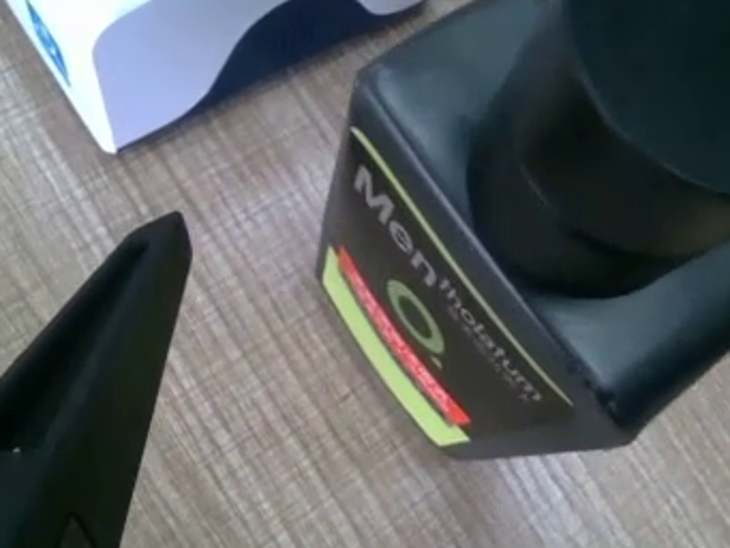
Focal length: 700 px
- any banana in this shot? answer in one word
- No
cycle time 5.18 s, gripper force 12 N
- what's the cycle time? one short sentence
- The cycle time is 5.18 s.
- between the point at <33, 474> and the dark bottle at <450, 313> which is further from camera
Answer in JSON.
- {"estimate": "dark bottle at <450, 313>"}
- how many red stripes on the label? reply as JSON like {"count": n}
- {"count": 1}
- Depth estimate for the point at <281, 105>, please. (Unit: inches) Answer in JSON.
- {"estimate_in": 8.0}
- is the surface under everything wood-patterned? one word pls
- Yes
